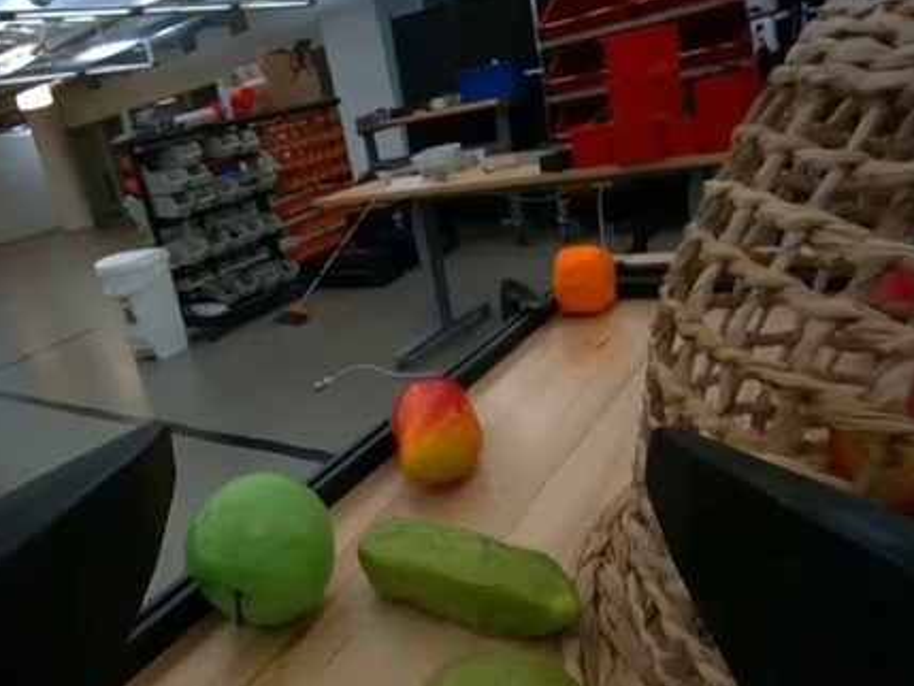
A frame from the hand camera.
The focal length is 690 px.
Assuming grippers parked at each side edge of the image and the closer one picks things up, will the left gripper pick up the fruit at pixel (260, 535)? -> yes
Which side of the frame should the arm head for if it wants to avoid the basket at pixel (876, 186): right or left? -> left
